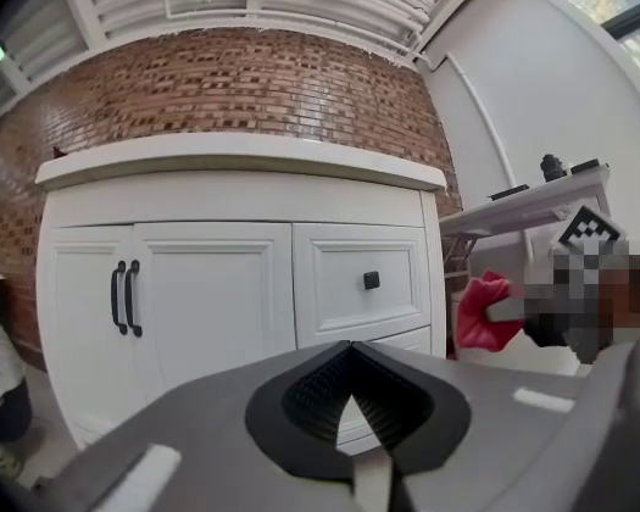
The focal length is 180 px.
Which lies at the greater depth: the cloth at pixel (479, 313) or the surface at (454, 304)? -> the surface at (454, 304)
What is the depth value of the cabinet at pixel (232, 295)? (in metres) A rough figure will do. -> 0.28 m
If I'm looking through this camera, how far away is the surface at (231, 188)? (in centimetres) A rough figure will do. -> 29 cm
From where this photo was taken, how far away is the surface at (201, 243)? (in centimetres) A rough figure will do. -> 28 cm
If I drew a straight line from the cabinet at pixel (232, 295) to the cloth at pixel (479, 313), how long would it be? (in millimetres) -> 356 mm
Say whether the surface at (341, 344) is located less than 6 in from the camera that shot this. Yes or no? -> yes
